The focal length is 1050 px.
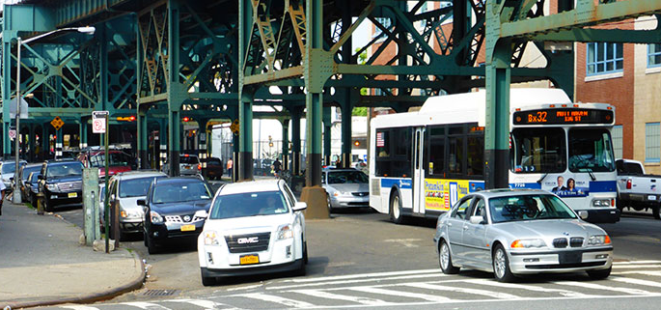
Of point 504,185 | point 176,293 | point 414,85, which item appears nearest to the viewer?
point 176,293

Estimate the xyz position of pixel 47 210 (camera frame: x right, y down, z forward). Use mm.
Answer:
(-11268, 2193, 41906)

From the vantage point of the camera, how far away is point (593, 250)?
16.0 meters

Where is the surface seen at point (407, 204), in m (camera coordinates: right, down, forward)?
(2.24, 1.43, 30.38)

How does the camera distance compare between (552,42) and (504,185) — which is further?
(552,42)

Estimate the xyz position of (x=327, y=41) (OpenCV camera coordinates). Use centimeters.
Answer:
(-15, -581, 5353)

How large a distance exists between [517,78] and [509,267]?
2377 centimetres

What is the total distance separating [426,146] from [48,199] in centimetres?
1866

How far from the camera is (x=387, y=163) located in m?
31.9

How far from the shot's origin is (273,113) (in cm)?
7565

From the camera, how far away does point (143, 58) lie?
204ft

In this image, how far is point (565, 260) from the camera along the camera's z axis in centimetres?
1586

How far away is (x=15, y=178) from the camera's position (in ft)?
163

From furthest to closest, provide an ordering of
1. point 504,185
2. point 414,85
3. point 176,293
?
point 414,85 > point 504,185 > point 176,293

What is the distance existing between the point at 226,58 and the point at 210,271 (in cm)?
5094

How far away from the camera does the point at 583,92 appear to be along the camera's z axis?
53.7 metres

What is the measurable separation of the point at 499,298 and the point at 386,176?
17640mm

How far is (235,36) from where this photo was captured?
59041 millimetres

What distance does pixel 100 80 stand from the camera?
245 ft

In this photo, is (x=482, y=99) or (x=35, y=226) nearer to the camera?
(x=482, y=99)

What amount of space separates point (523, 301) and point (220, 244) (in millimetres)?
6404

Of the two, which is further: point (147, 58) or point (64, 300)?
point (147, 58)

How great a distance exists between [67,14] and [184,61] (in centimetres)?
1132
